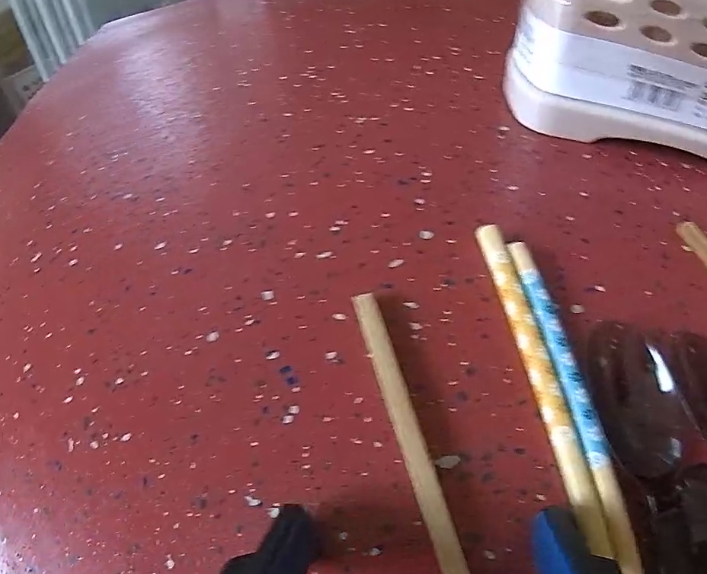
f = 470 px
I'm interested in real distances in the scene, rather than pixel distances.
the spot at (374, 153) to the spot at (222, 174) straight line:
71 mm
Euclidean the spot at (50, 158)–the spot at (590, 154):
330 mm
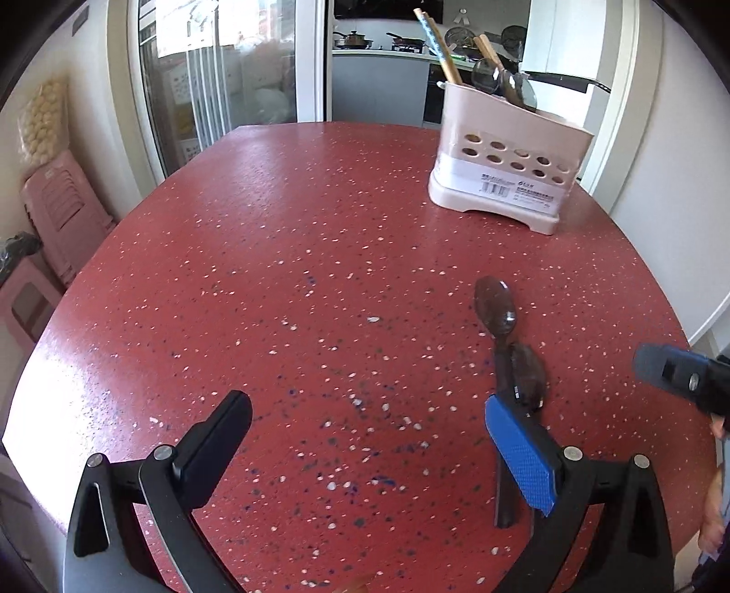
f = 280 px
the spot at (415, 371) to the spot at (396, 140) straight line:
430 mm
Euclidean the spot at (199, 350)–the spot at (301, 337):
70 mm
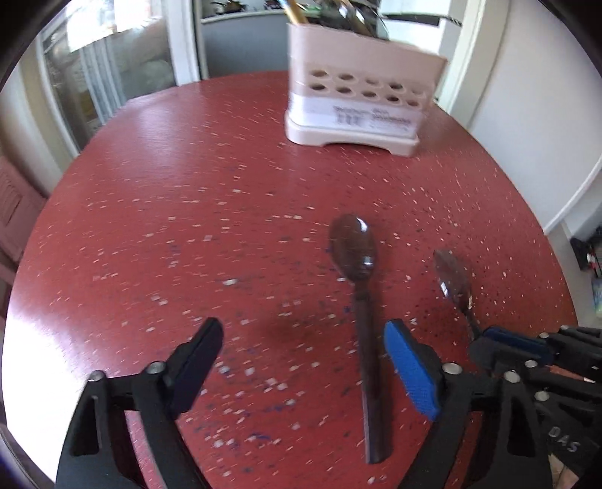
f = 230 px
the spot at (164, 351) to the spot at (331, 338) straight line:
106 mm
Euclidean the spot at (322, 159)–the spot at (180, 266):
165 mm
